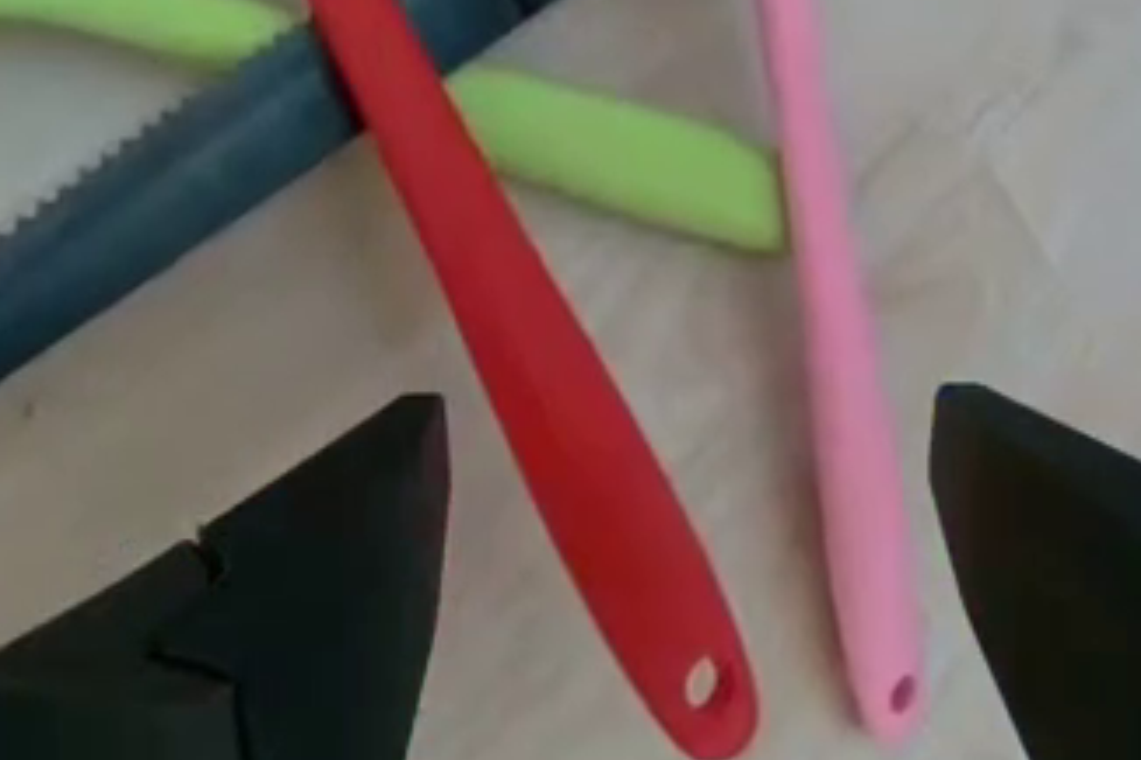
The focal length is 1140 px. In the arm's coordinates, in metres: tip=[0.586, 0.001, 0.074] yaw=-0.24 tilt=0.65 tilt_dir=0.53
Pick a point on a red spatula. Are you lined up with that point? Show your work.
Red spatula: pixel (428, 187)
Spot straight below the gripper: (508, 403)
Error right in the image ≈ -0.009 m
Error up in the image ≈ 0.028 m
Image right, in the arm's axes = (cos(yaw), sin(yaw)) = (cos(-0.24), sin(-0.24)) = (0.971, -0.238)
Image up, in the arm's axes = (-sin(yaw), cos(yaw)) = (0.238, 0.971)
Move = error right * image right + error up * image up = -0.009 * (0.971, -0.238) + 0.028 * (0.238, 0.971) = (-0.002, 0.029) m
New position = tip + move = (0.586, 0.001) + (-0.002, 0.029) = (0.584, 0.030) m
Distance to move = sqrt((-0.002)^2 + 0.029^2) = 0.029 m
Lined up (within 0.02 m)? 0.029 >= 0.02, so no
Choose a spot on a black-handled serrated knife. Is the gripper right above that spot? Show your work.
Black-handled serrated knife: pixel (236, 162)
Spot straight below the gripper: (508, 403)
Error right in the image ≈ -0.031 m
Error up in the image ≈ 0.030 m
Image right, in the arm's axes = (cos(yaw), sin(yaw)) = (cos(-0.24), sin(-0.24)) = (0.971, -0.238)
Image up, in the arm's axes = (-sin(yaw), cos(yaw)) = (0.238, 0.971)
Move = error right * image right + error up * image up = -0.031 * (0.971, -0.238) + 0.030 * (0.238, 0.971) = (-0.023, 0.037) m
New position = tip + move = (0.586, 0.001) + (-0.023, 0.037) = (0.563, 0.038) m
Distance to move = sqrt((-0.023)^2 + 0.037^2) = 0.044 m
Lined up (within 0.02 m)? 0.044 >= 0.02, so no
